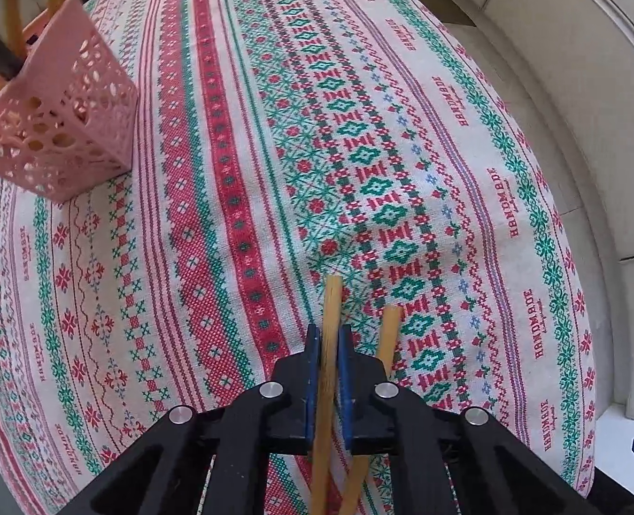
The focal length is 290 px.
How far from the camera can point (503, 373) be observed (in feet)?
0.396

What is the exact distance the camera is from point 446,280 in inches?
5.06

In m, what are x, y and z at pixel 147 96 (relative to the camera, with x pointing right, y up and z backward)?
(-0.113, 0.107, -0.146)

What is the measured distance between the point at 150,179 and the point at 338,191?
103mm

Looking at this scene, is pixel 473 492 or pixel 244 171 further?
pixel 244 171

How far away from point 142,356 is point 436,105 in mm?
214

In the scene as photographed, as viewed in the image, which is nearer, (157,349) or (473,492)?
(473,492)

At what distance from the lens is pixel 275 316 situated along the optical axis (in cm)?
12.6

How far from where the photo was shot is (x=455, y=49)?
0.519 ft

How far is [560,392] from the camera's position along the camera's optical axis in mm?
116

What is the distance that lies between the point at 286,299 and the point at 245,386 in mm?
45

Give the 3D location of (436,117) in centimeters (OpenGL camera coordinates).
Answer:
(6.8, 8.2, -14.3)

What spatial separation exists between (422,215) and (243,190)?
0.087 metres

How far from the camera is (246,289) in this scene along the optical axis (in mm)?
128

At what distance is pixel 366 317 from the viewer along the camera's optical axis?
12.6cm

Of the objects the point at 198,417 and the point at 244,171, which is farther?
the point at 244,171

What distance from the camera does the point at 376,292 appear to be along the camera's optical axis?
12.8 cm

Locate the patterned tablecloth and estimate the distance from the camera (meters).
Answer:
(218, 202), 0.134 meters

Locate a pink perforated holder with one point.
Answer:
(63, 131)
